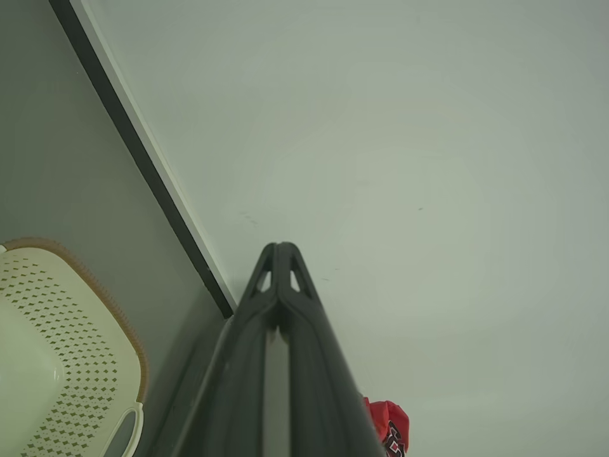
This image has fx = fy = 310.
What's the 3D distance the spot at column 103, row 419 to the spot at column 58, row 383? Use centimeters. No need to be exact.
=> 10 cm
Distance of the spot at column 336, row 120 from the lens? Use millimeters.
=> 601 mm
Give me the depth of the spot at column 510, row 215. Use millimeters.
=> 688 mm
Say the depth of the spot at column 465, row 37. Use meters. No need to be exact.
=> 0.52 m
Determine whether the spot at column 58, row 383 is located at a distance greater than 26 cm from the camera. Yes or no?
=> Yes
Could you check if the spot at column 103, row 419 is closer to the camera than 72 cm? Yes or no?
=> Yes
